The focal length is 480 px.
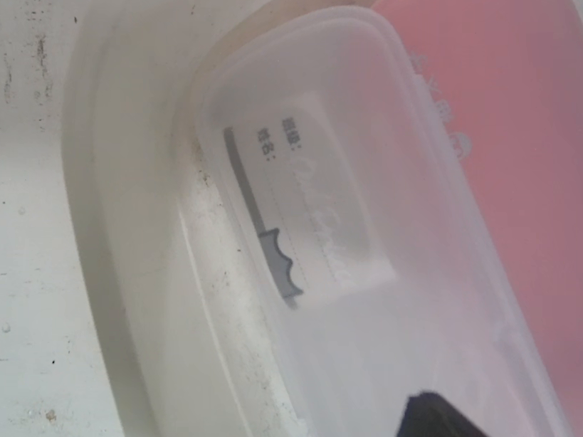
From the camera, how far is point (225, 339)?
19.6 centimetres

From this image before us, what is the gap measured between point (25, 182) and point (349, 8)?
14.2cm

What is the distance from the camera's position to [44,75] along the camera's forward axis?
0.582 feet

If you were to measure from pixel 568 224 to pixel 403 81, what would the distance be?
0.074 m

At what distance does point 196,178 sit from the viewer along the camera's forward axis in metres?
0.189

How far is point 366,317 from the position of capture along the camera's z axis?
0.197 meters

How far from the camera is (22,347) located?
7.36 inches

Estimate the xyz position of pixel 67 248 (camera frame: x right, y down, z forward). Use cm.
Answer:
(-9.2, 1.2, 18.5)

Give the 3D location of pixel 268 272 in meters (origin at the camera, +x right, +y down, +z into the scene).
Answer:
(-0.011, 0.019, 0.195)

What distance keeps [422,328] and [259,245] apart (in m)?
0.065

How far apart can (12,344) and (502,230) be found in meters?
0.194

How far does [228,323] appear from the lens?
19.6 cm

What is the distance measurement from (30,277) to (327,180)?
125 millimetres

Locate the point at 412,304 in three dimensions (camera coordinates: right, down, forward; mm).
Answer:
(42, 28, 198)

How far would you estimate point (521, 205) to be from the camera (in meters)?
0.195

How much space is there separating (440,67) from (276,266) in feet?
0.299

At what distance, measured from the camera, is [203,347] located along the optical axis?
190 mm

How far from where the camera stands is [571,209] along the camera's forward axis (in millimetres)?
196
